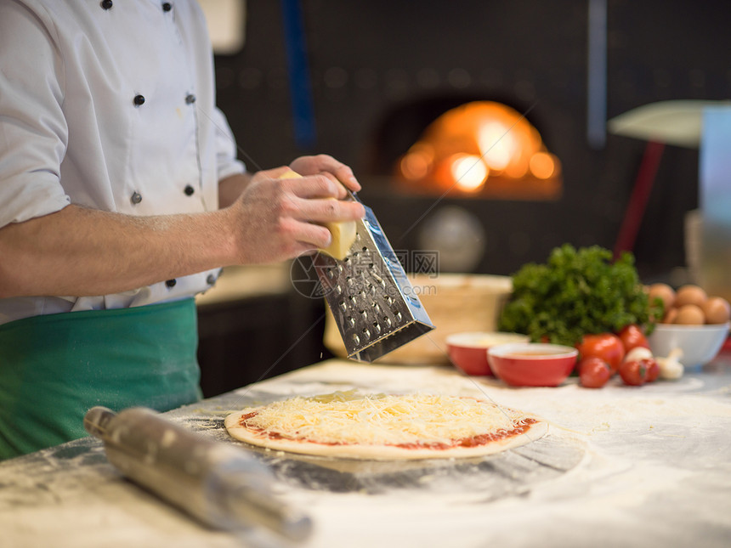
(1) depth from camera for the block of cheese
Solution: approx. 1.09 m
(2) depth from camera for the red tomato at pixel [603, 348]
Solution: approx. 1.31 m
(3) depth from camera for the green herb bunch
Solution: approx. 1.35 m
(4) depth from camera for the metal cheese grater
Solution: approx. 1.11 m
(5) depth from camera for the pizza dough
Solution: approx. 1.04 m
(6) depth from camera for the small red bowl at pixel [532, 364]
Solution: approx. 1.26 m
